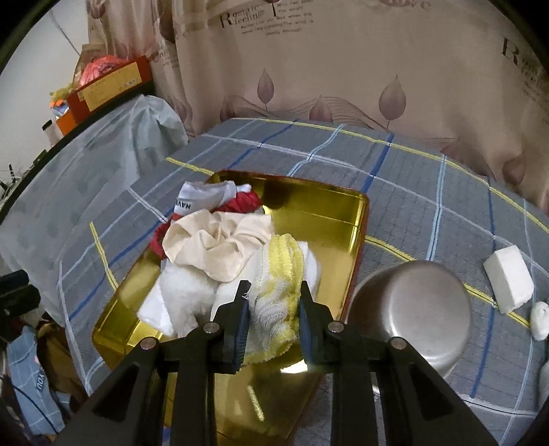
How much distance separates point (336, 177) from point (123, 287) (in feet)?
0.937

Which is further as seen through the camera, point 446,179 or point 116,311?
point 446,179

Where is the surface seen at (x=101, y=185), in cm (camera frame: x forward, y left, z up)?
(58.8, 64.6, 17.6)

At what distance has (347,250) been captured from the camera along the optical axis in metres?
0.199

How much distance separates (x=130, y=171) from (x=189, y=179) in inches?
20.86

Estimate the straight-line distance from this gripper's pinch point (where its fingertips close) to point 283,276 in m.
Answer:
0.024

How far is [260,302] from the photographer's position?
10.2 centimetres

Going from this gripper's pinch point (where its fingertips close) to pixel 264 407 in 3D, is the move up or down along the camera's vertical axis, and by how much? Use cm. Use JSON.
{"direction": "down", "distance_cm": 9.4}

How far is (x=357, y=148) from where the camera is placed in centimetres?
31.9

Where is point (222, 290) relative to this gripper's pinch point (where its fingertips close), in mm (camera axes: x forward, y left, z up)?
(3, 34, -1)

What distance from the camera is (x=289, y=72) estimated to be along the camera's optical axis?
1.180ft

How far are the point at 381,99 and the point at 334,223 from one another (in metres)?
0.284

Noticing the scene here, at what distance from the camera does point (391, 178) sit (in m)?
0.262

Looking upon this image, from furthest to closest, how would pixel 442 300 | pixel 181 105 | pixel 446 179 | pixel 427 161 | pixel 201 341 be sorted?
pixel 181 105, pixel 427 161, pixel 446 179, pixel 442 300, pixel 201 341

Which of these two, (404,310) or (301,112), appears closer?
(404,310)

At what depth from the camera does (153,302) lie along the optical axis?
0.551ft

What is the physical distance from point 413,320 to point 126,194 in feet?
1.573

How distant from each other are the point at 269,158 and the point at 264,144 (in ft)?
0.185

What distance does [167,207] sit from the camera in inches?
11.36

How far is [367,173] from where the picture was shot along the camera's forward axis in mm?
275

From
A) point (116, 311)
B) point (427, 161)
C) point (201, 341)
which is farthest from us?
point (427, 161)

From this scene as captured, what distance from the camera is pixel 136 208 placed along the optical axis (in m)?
0.306

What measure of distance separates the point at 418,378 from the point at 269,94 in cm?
54.7

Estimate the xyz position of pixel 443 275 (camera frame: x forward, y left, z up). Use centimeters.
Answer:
(12.3, -13.3, -3.4)

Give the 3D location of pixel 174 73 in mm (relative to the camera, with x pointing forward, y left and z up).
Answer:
(407, 270, 435)

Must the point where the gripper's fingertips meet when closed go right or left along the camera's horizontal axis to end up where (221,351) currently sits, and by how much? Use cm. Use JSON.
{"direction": "left", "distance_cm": 2.1}
